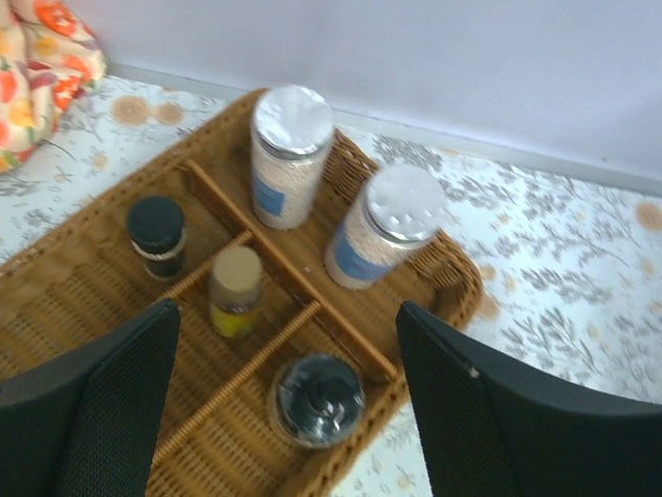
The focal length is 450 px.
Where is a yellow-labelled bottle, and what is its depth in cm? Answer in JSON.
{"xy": [237, 268], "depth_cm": 26.7}
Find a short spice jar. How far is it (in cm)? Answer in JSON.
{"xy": [292, 119], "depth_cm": 31.0}
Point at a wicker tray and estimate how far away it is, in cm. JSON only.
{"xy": [72, 287], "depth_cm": 39.6}
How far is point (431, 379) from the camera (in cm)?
11.5
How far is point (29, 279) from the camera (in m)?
0.359
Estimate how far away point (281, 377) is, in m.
0.299
